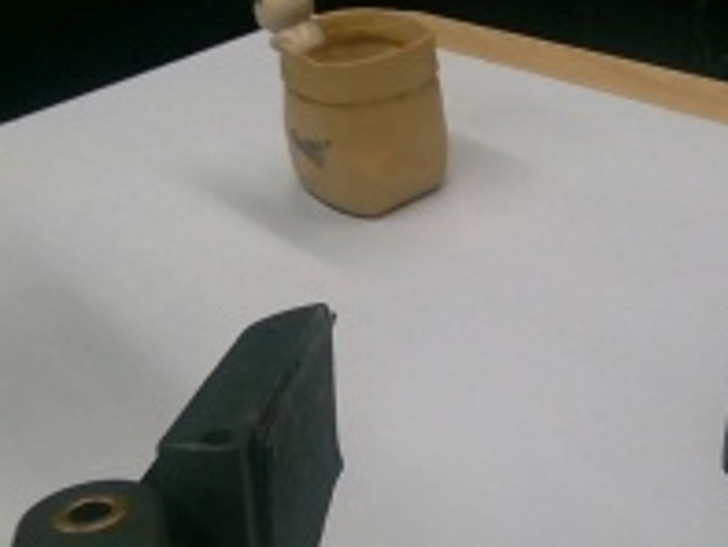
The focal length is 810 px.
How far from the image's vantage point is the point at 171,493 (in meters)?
0.07

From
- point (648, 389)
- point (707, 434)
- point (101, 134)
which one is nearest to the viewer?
point (707, 434)

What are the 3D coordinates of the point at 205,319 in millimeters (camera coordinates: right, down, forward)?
(-65, 20, 345)

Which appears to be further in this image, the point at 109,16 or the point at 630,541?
the point at 109,16

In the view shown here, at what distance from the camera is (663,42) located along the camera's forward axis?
1542mm

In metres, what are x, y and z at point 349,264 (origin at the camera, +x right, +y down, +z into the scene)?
(-0.005, -0.004, 0.365)

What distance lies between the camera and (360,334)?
12.63 inches

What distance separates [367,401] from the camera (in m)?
0.29

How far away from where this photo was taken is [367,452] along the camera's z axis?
26.7cm

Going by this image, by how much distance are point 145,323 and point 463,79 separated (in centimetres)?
28.0

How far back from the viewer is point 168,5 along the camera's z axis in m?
1.15

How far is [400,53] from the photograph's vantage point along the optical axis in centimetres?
35.6

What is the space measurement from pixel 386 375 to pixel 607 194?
15.9 centimetres

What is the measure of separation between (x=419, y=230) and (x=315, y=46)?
9.8 cm

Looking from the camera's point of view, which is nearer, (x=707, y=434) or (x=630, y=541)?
(x=630, y=541)

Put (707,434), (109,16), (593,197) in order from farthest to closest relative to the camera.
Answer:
1. (109,16)
2. (593,197)
3. (707,434)

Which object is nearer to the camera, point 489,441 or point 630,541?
point 630,541

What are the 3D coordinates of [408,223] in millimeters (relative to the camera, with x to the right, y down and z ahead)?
(22, -23, 386)

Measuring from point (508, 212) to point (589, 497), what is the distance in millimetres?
176

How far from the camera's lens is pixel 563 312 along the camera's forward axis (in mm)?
313

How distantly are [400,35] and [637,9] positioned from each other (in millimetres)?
1255

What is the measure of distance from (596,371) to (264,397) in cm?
22.4

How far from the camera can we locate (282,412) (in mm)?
79
